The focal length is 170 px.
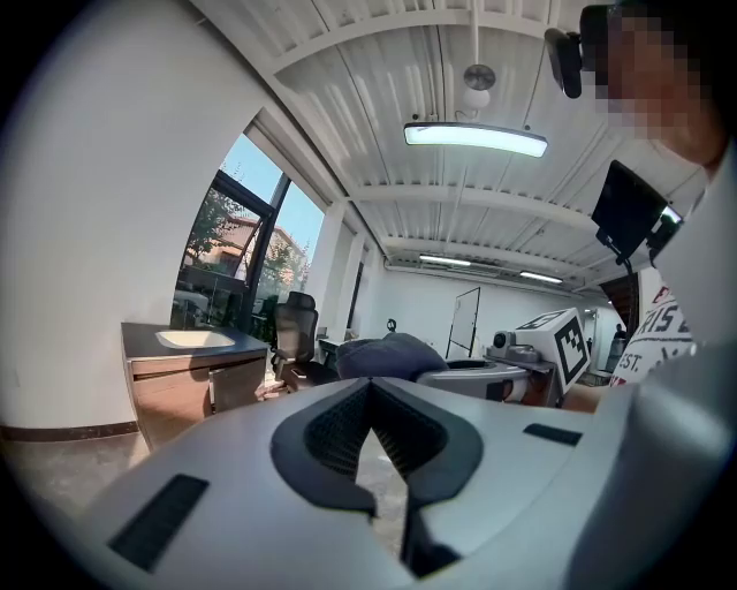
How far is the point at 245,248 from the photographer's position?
155.3cm

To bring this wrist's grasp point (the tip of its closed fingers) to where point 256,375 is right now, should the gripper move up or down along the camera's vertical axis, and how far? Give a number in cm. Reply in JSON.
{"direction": "down", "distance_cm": 47.1}

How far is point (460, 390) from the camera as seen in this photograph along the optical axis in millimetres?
120

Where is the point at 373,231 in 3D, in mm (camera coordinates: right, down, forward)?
(109, -1285, 3463)

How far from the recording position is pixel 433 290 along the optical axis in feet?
14.08

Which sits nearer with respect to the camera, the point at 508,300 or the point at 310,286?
the point at 310,286

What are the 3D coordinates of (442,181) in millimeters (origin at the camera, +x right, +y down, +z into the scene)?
(988, -1489, 1978)

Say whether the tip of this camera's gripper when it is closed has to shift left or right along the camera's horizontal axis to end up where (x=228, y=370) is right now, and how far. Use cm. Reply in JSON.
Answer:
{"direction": "left", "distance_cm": 76.9}

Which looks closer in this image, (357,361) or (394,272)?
(357,361)

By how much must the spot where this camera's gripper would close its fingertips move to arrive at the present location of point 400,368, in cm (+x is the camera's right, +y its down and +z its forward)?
(1.9, 1.0, 3.0)

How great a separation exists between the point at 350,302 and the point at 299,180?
2162 mm

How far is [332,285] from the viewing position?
117.57 inches

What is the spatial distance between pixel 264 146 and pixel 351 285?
2504 millimetres

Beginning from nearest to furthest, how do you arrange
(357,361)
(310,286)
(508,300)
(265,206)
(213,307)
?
(357,361) → (213,307) → (265,206) → (310,286) → (508,300)

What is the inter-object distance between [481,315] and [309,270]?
4.06m

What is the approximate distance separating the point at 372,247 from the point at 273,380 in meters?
3.38

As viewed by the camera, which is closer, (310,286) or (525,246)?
(310,286)

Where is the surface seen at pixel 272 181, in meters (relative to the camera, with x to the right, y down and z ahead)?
(-1.115, -1.303, 1.669)

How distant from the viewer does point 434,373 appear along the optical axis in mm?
133

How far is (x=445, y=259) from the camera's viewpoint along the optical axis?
368.4 centimetres

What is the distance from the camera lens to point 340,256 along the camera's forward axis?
3088mm

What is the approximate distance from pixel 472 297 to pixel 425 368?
273.7cm

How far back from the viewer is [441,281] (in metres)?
4.27

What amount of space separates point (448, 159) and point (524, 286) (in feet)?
12.69

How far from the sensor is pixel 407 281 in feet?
14.86

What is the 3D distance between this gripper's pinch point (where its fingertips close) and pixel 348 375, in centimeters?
3.7

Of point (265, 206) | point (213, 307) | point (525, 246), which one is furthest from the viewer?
point (525, 246)
